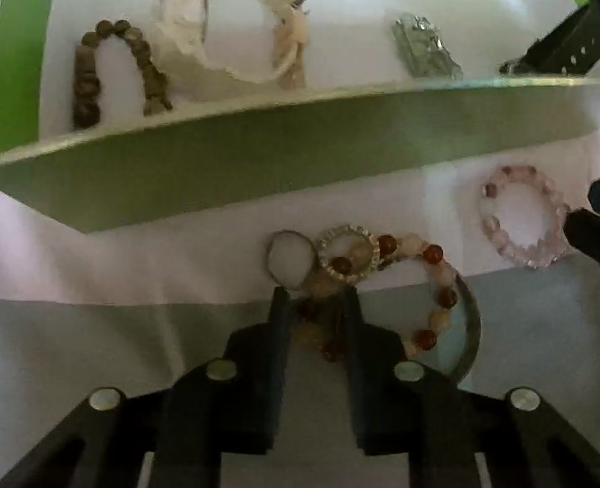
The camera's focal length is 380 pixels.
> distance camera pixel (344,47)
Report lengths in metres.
approximately 0.154 m
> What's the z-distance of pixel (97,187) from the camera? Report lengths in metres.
approximately 0.084 m
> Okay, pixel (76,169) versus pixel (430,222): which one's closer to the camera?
pixel (76,169)
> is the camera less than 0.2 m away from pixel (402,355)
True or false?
true
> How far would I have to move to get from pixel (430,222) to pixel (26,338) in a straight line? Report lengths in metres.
approximately 0.165 m
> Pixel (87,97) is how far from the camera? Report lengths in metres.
approximately 0.125 m
